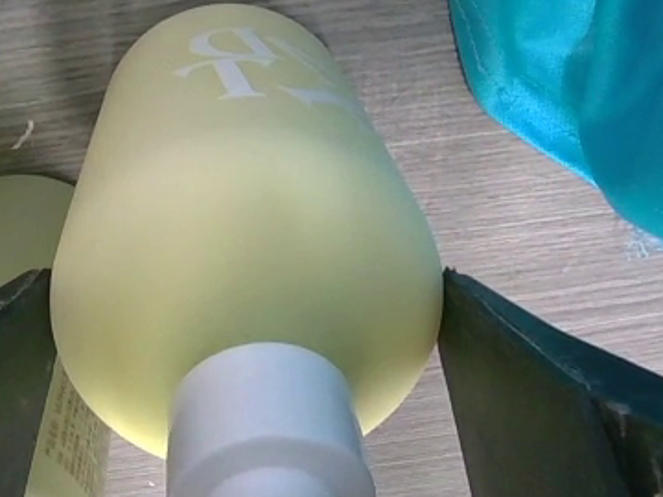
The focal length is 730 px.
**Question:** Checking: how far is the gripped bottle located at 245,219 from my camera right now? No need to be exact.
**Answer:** Around 12 centimeters.

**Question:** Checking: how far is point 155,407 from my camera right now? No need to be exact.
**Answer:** Around 12 centimeters.

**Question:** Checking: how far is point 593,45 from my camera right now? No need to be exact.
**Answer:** Around 22 centimeters.

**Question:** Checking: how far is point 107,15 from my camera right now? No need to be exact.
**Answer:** Around 21 centimeters.

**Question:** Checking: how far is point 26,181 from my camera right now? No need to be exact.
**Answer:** Around 22 centimeters.

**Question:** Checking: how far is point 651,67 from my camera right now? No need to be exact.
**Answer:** Around 20 centimeters.

